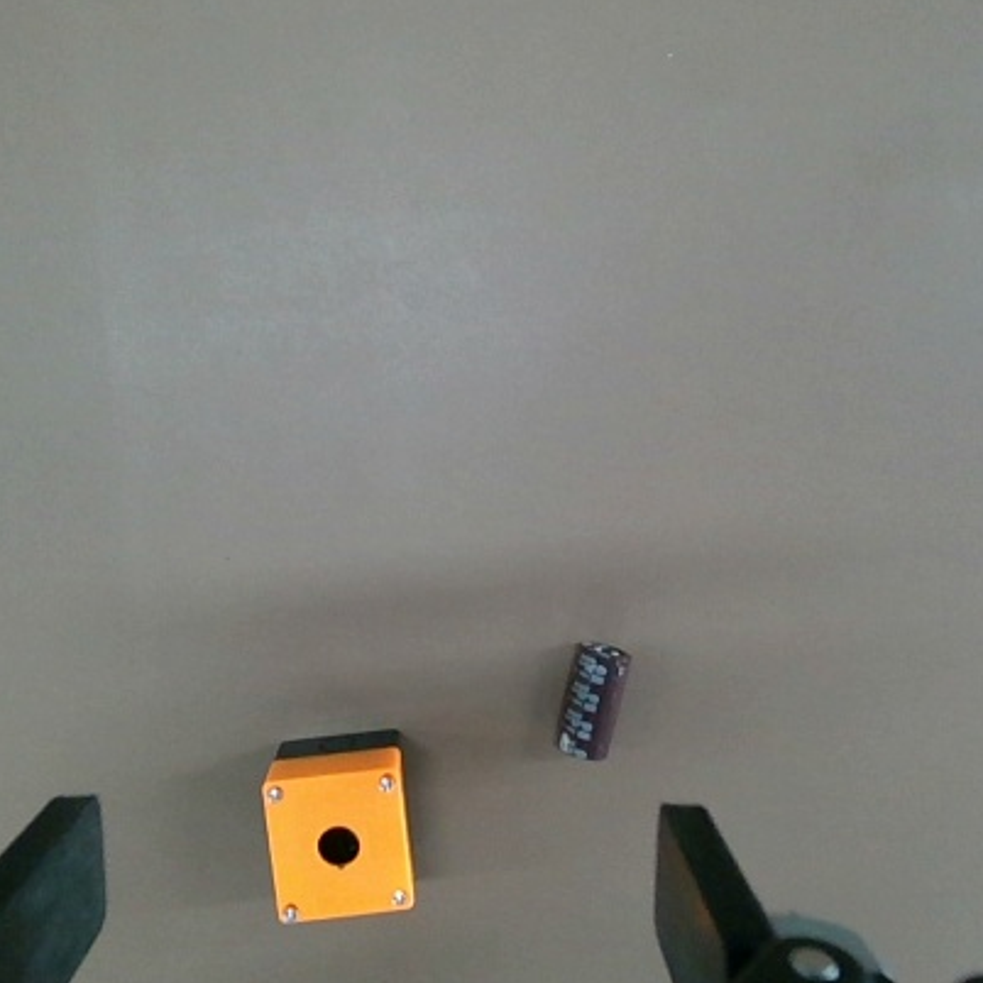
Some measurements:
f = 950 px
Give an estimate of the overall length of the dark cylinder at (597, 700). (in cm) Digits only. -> 6.5
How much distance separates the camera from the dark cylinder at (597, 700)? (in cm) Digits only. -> 53.1
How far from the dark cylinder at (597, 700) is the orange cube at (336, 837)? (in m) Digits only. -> 0.161
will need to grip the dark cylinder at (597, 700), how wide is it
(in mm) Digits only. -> 33
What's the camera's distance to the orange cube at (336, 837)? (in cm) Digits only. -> 50.6
